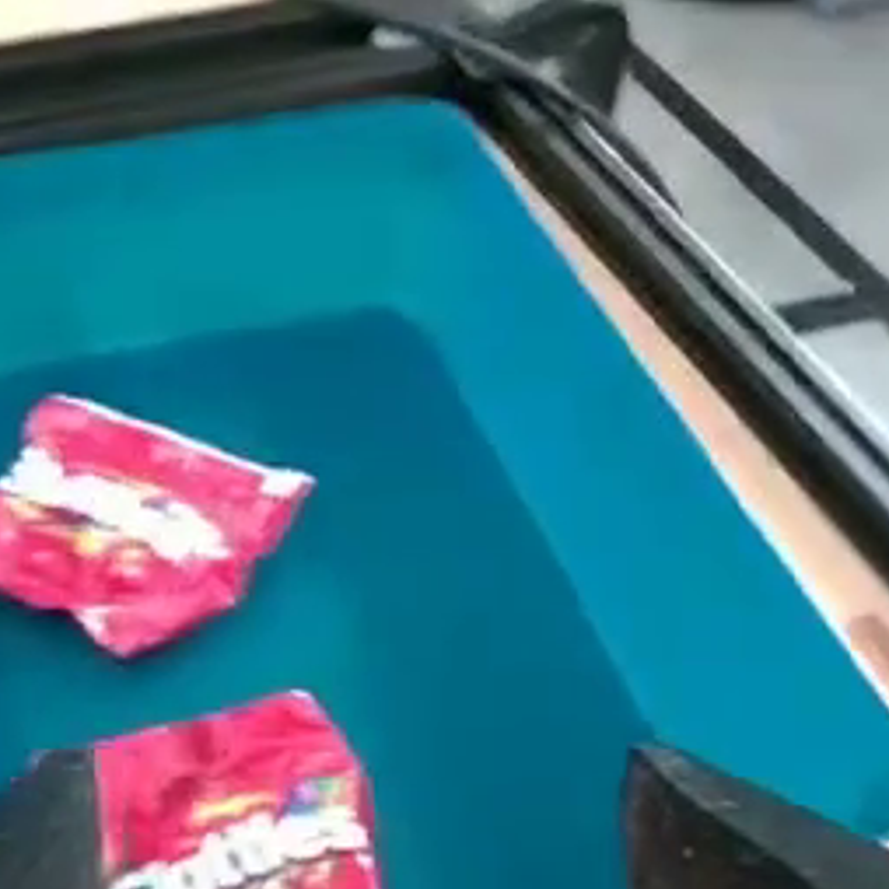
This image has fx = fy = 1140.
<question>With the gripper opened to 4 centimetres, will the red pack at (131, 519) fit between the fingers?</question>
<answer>no</answer>
